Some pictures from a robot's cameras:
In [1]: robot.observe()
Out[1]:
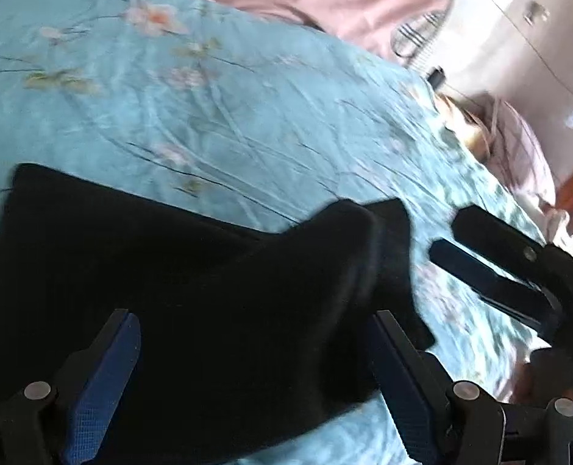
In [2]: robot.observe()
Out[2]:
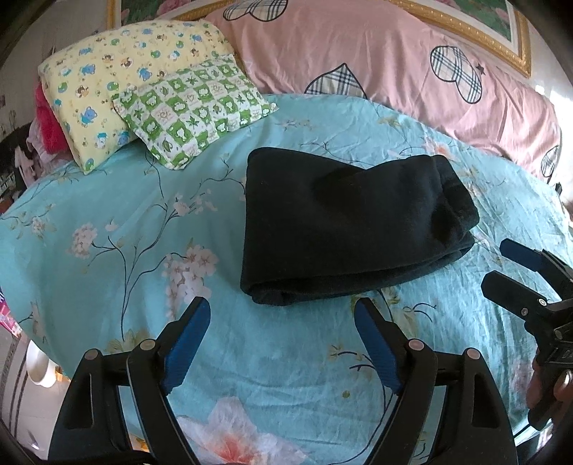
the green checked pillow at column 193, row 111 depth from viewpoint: 14.1 inches
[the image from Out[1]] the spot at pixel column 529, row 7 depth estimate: 42.9 inches
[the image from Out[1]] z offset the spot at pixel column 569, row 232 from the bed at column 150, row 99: 47.7 inches
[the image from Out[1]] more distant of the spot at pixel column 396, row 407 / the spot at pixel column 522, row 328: the spot at pixel column 522, row 328
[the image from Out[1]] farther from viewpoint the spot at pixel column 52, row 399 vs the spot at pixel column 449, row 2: the spot at pixel column 449, row 2
